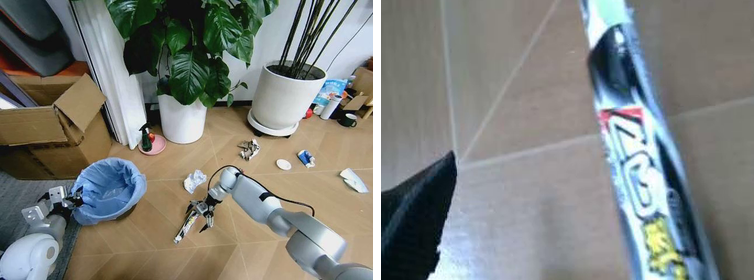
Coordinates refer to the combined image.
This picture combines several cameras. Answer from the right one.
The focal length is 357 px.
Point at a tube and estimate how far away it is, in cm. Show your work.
Pixel: (656, 247)
Edge pixels: (615, 193), (685, 171)
Size in the image = √((685 - 615)² + (193 - 171)²) = 73 px
Actual size ≈ 3.6 cm
Depth = focal length · actual size / size in the image = 357 · 3.6 / 73 = 17.6 cm
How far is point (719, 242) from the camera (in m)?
0.205
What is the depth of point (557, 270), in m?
0.201
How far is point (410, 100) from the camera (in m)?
0.212
